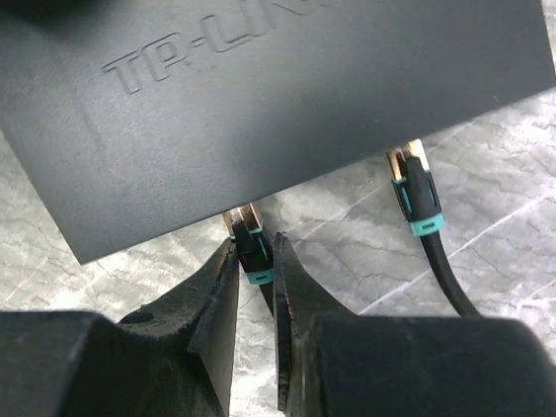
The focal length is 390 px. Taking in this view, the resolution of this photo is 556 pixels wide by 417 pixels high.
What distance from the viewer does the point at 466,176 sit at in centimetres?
14.1

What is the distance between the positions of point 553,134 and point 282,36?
10.2cm

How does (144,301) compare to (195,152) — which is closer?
(195,152)

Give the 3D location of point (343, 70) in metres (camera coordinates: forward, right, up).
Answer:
(0.106, 0.018, 0.038)

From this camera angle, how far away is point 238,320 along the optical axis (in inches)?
6.56

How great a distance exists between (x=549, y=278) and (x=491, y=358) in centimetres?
15.0

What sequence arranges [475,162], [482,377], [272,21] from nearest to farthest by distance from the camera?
[482,377] → [272,21] → [475,162]

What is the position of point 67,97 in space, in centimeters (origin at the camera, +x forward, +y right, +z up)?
(11.4, -6.3, 3.3)

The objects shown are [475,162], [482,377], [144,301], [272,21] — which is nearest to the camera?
[482,377]

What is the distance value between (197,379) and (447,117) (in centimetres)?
9.3

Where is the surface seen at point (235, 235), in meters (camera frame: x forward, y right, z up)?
(0.138, -0.015, -0.010)

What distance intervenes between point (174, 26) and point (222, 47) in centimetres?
1.4

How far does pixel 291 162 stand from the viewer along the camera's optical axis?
0.376ft

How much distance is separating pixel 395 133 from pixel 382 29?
0.028m

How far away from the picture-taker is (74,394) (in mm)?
32

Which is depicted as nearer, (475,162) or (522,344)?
(522,344)

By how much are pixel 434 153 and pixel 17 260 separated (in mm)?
174

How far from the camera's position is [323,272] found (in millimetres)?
157

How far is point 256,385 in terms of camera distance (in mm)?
177

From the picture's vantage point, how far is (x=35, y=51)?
0.111 metres

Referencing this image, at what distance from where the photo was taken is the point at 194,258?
158 mm

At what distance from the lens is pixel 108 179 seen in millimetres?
121

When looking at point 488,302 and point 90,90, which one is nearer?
point 90,90
